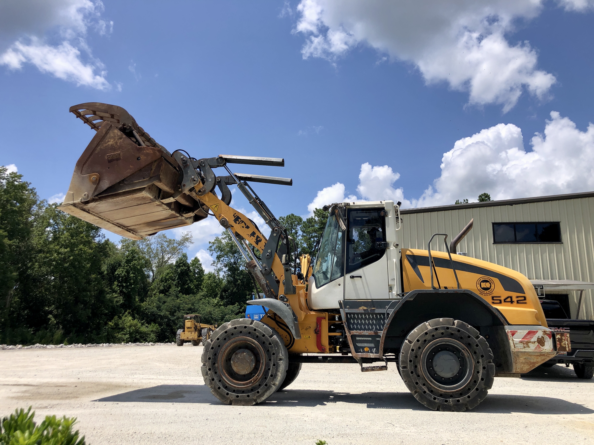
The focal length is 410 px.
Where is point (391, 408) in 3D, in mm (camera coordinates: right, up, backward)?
(1478, -2913, -6410)

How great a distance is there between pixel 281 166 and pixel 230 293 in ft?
166

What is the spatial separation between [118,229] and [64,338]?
30249 mm

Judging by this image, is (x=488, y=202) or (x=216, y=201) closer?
(x=216, y=201)

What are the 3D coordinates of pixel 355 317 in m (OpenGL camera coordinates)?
(0.96, -1.56, -6.75)

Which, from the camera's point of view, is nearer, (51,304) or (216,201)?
(216,201)

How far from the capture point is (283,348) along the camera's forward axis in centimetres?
663

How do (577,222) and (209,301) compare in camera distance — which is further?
(209,301)

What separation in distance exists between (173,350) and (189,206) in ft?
49.0

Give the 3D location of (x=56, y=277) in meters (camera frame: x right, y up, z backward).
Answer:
(-20.58, -4.74, -35.16)

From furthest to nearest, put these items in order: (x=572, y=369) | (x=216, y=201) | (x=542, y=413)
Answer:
(x=572, y=369), (x=216, y=201), (x=542, y=413)

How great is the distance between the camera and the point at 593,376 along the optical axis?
435 inches

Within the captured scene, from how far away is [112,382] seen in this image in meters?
9.47

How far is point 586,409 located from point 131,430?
6.81 m

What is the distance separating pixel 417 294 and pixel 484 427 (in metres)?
2.11

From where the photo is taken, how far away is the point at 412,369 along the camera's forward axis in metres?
6.23

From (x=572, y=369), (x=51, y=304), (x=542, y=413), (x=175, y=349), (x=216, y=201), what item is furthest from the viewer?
(x=51, y=304)

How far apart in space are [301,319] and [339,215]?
6.32 feet

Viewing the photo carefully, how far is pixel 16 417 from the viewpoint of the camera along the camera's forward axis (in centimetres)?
278

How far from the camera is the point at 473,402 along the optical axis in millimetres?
6027

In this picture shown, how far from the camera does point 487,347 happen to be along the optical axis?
6.11 m

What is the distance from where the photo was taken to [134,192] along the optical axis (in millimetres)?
6812

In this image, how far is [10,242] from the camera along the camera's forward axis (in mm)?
29891
